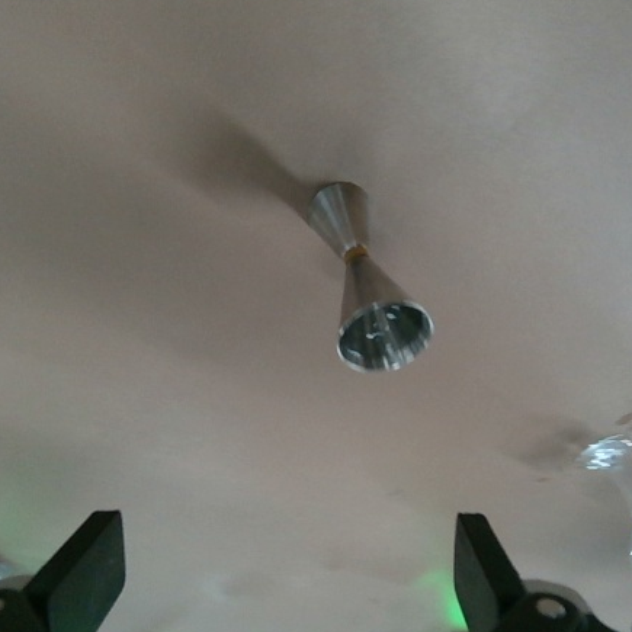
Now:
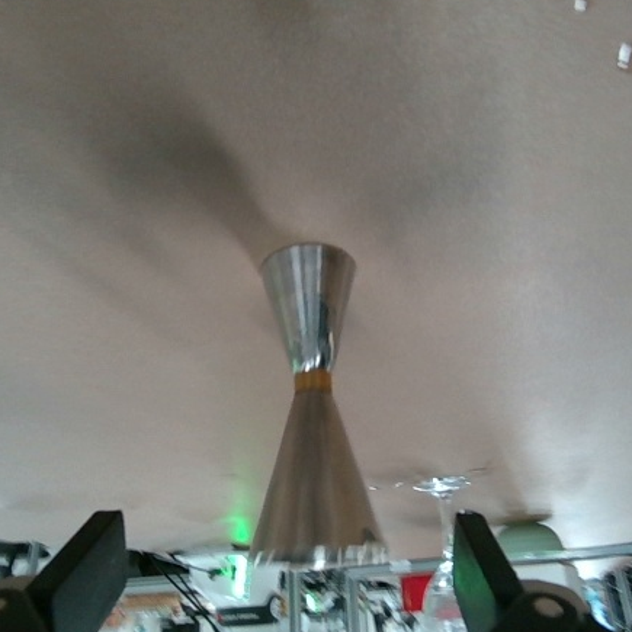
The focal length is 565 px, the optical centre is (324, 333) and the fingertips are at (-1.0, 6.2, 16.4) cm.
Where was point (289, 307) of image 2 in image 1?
[327, 225]
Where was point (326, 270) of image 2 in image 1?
[345, 198]
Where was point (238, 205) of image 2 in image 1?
[274, 172]
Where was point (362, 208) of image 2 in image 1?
[344, 144]
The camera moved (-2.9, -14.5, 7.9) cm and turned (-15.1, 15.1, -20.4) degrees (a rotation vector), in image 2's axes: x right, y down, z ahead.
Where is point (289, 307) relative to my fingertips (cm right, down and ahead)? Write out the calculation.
In image 1: (327, 225)
Lens distortion: small
With the camera's turn undone = (327, 225) rotated by (15.1, -15.1, 20.4) degrees = (242, 37)
Shift in y = 37 − 307 = -270 px
Pixels from centre = 37 − 333 = -296 px
Depth = (focal length × move down − pixels from centre × move ahead) ÷ shift = (565 × (-14.5) − (-296) × 7.9) ÷ (-270) = (-8192.5 − (-2338.4)) ÷ (-270) = -5854.1 ÷ (-270) = 21.7 cm
Right of the camera = (x − centre x) × depth ÷ focal length = (289 − 324) × 21.7 ÷ 565 = -1.3 cm
Down from the camera = (y − centre y) × depth ÷ focal length = (307 − 333) × 21.7 ÷ 565 = -1.0 cm
Offset = (right, down, depth) − fingertips = (-1.3, -1.0, 21.7) − (-1.0, 6.2, 16.4) = (-0.3, -7.2, 5.3) cm
Would closing now pinch that exact spot? no
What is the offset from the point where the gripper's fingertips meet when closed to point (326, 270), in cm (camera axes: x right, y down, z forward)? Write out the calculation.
In image 1: (345, 198)
Lens distortion: small
With the camera's turn undone = (345, 198) rotated by (15.1, -15.1, 20.4) degrees = (271, 15)
Shift in y = 15 − 270 = -255 px
Pixels from centre = 15 − 333 = -318 px
Depth = (focal length × move down − pixels from centre × move ahead) ÷ shift = (565 × (-14.5) − (-318) × 7.9) ÷ (-255) = (-8192.5 − (-2512.2)) ÷ (-255) = -5680.3 ÷ (-255) = 22.3 cm
Right of the camera = (x − centre x) × depth ÷ focal length = (326 − 324) × 22.3 ÷ 565 = 0.1 cm
Down from the camera = (y − centre y) × depth ÷ focal length = (270 − 333) × 22.3 ÷ 565 = -2.5 cm
Offset = (right, down, depth) − fingertips = (0.1, -2.5, 22.3) − (-1.0, 6.2, 16.4) = (1.1, -8.7, 5.9) cm
Would closing now pinch that exact spot? no
